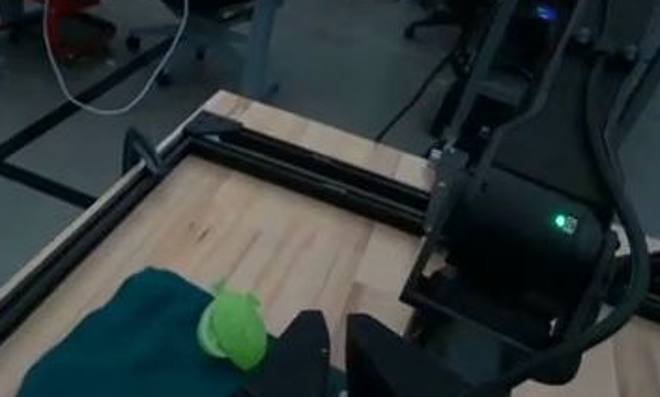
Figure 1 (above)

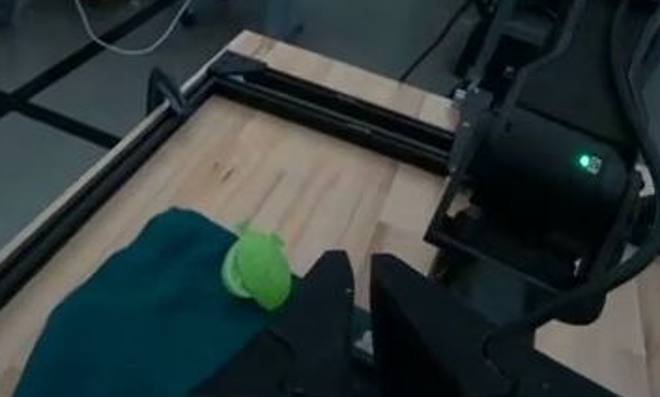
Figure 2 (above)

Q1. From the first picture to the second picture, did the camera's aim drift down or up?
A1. down

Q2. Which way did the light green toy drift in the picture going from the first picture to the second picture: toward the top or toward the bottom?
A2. toward the top

